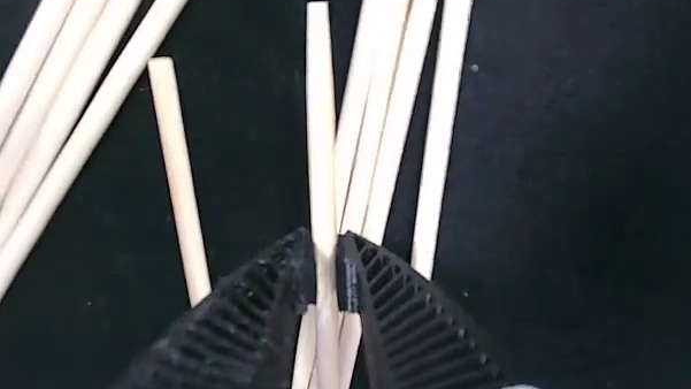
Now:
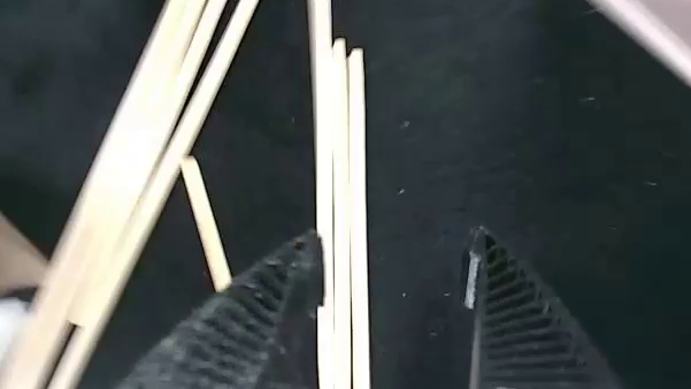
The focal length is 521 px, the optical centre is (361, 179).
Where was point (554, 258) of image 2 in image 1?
[610, 282]
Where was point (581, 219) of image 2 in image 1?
[657, 243]
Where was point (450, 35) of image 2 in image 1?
out of view
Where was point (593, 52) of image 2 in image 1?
out of view
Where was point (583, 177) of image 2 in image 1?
[679, 194]
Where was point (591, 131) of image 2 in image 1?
out of view
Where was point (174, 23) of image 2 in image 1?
out of view
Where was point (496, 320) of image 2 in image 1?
on the gripper
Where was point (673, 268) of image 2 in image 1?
out of view
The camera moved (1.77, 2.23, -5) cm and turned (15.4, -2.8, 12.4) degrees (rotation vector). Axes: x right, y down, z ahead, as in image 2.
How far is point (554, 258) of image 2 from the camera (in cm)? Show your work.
Match in image 1: (610, 282)
Lens distortion: small
Without the rotation = (610, 282) rotated by (-15.4, 2.8, -12.4) degrees = (699, 375)
Shift in x = 699 - 554 = 145 px
Pixels from centre = 699 - 361 = 338 px
Depth = (focal length × move right - pixels from centre × move ahead) / shift = (521 × 1.77 - 338 × (-5)) / 145 = (922.17 - (-1690)) / 145 = 2612.17 / 145 = 18.0 cm
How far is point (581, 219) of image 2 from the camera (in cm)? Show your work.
Match in image 1: (657, 243)
Lens distortion: small
Without the rotation = (657, 243) rotated by (-15.4, 2.8, -12.4) degrees = (733, 320)
Shift in x = 733 - 581 = 152 px
Pixels from centre = 733 - 361 = 372 px
Depth = (focal length × move right - pixels from centre × move ahead) / shift = (521 × 1.77 - 372 × (-5)) / 152 = (922.17 - (-1860)) / 152 = 2782.17 / 152 = 18.3 cm
